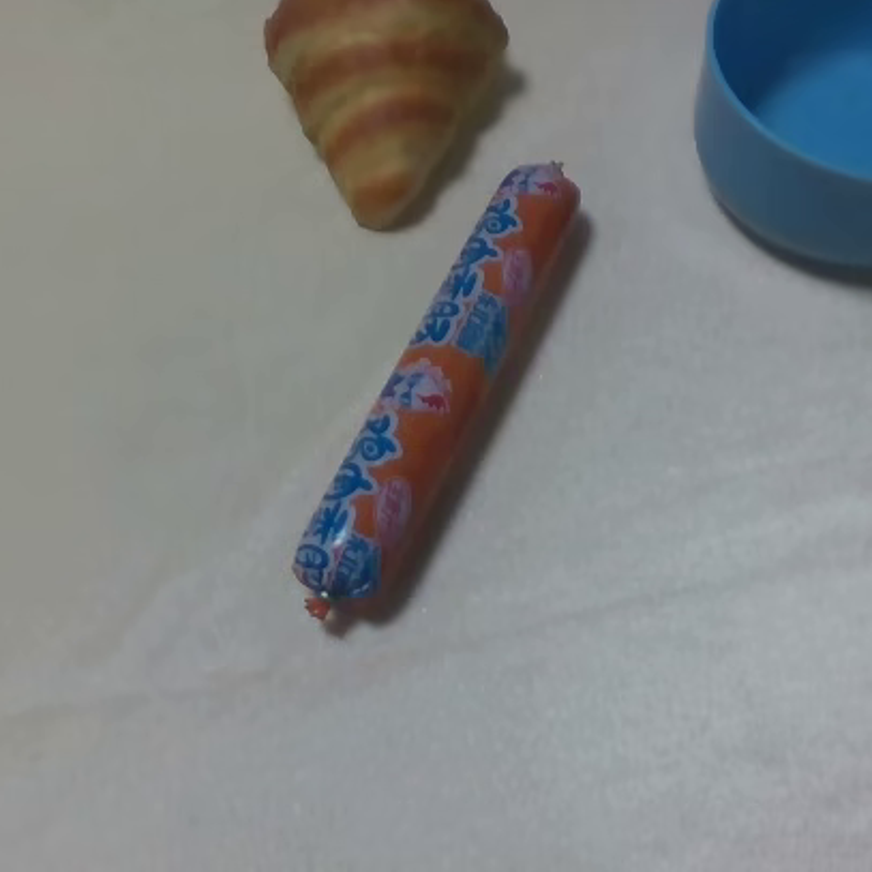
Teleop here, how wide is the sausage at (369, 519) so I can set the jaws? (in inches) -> 1.1 inches wide.
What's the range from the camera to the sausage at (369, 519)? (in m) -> Maybe 0.361 meters.
